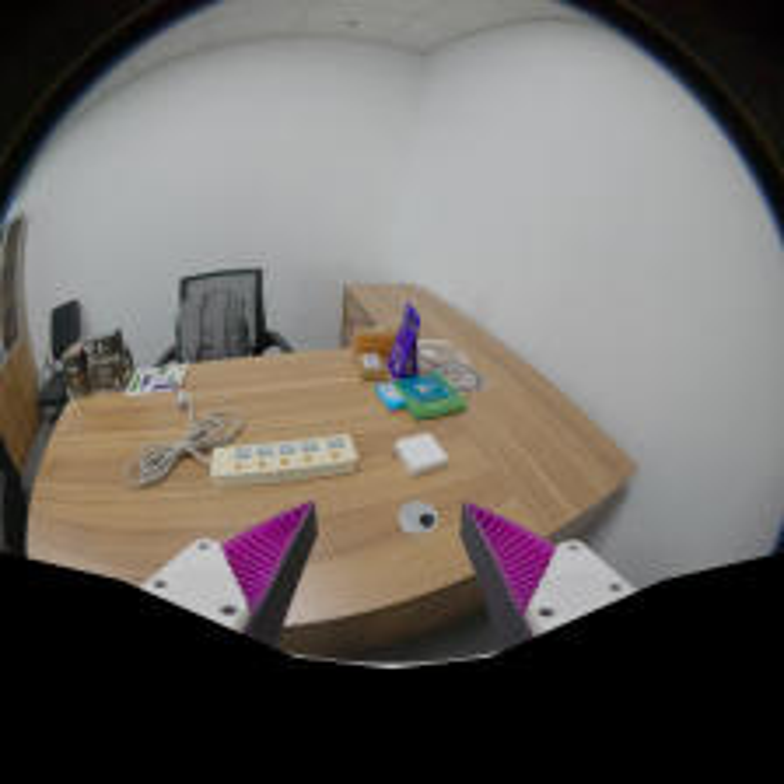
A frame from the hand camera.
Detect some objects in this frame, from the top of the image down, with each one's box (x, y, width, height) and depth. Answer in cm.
black office chair: [154, 270, 140, 98], 120.4 cm
gray backpack: [175, 290, 73, 74], 106.2 cm
purple snack bag: [388, 301, 32, 77], 79.2 cm
small brown box: [354, 326, 42, 34], 87.5 cm
small brown box: [357, 354, 28, 28], 81.0 cm
green package: [392, 371, 74, 49], 73.1 cm
blue packet: [399, 374, 56, 28], 75.0 cm
blue packet: [374, 385, 32, 25], 72.9 cm
white cable: [126, 392, 116, 94], 53.5 cm
white power strip: [210, 434, 147, 52], 51.3 cm
white square box: [396, 434, 52, 42], 57.3 cm

